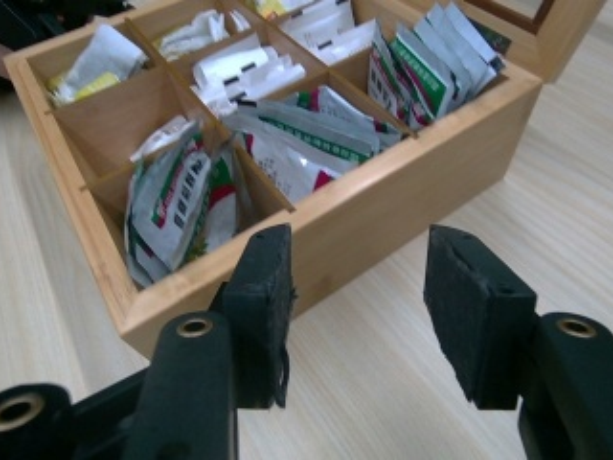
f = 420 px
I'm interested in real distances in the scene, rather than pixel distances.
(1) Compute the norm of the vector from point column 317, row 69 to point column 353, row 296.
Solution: Approximately 13.1 cm.
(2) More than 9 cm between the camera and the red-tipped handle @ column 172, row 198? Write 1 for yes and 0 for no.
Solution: Not in this picture.
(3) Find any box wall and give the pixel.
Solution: column 378, row 219
